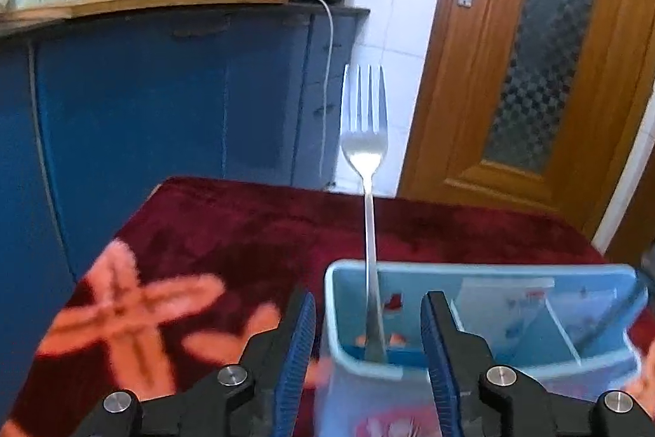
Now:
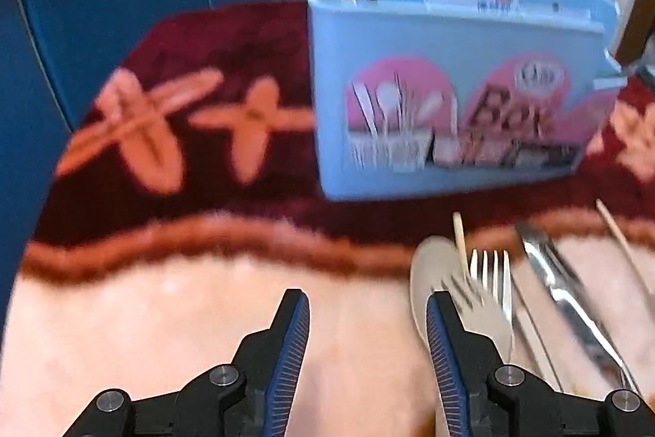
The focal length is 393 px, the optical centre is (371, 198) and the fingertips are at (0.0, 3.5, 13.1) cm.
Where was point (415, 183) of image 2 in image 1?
out of view
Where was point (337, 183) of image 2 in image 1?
out of view
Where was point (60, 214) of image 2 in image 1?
[41, 402]
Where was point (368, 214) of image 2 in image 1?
out of view
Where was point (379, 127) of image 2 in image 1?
out of view
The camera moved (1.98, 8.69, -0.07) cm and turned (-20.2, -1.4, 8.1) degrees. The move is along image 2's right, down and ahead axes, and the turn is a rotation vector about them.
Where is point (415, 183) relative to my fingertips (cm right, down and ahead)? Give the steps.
Match in image 1: out of view, so can't triangulate
Depth by eye: about 22.4 cm
Right of the camera = (x - centre x) * depth / focal length = (415 - 371) * 22.4 / 393 = 2.5 cm
Down from the camera = (y - centre y) * depth / focal length = (183 - 198) * 22.4 / 393 = -0.9 cm
Offset = (right, down, depth) - fingertips = (2.5, -0.9, 22.4) - (0.0, 3.5, 13.1) = (2.5, -4.4, 9.3) cm
Would closing now pinch that exact spot? no
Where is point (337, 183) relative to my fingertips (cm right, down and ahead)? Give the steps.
Match in image 1: out of view, so can't triangulate
Depth by eye: about 22.2 cm
Right of the camera = (x - centre x) * depth / focal length = (337 - 371) * 22.2 / 393 = -1.9 cm
Down from the camera = (y - centre y) * depth / focal length = (183 - 198) * 22.2 / 393 = -0.8 cm
Offset = (right, down, depth) - fingertips = (-1.9, -0.8, 22.2) - (0.0, 3.5, 13.1) = (-1.9, -4.3, 9.1) cm
Would closing now pinch that exact spot? no
